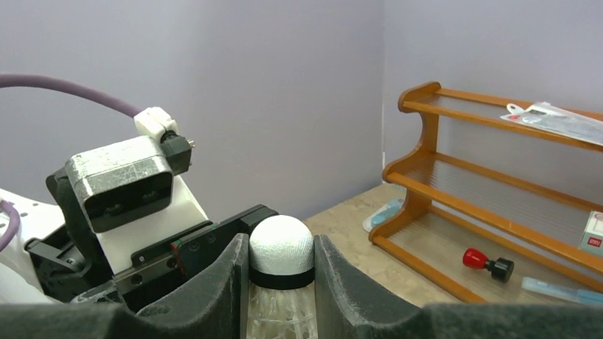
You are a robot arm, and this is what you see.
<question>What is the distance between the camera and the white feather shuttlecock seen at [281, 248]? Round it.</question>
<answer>5 inches.</answer>
